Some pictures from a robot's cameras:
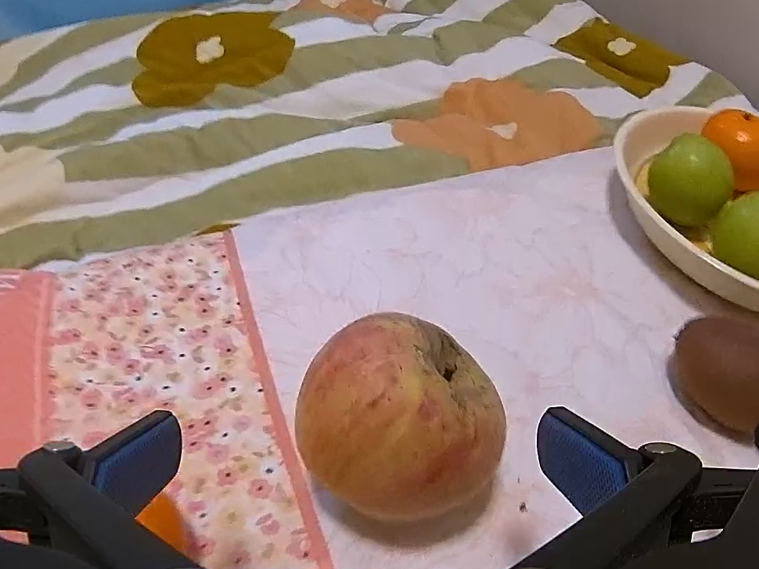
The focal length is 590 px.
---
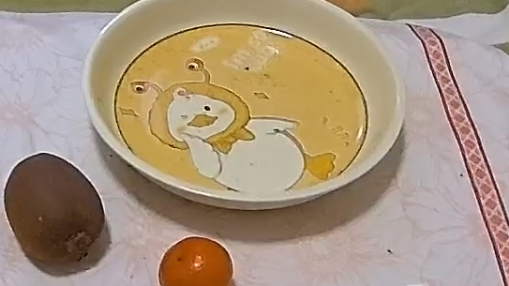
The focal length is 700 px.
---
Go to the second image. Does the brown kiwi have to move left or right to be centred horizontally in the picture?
right
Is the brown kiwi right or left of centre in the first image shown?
right
